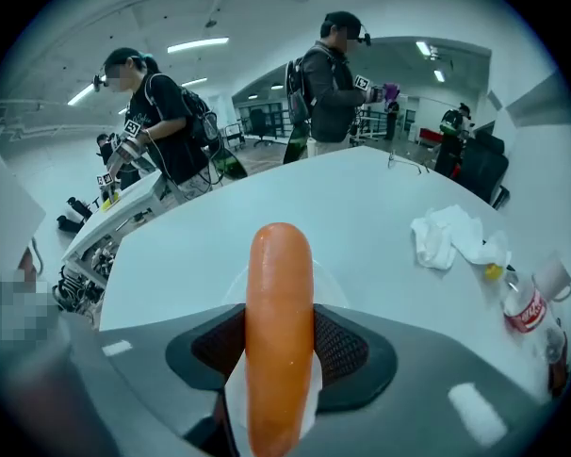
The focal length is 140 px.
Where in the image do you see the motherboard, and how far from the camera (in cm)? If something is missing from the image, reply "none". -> none
Find the sausage. Give the pixel, then the depth in cm. If something is missing from the image, reply "none". -> <281, 337>, 8.0 cm
Of pixel <311, 345> and pixel <236, 185>, which has the smaller depth? -> Pixel <311, 345>
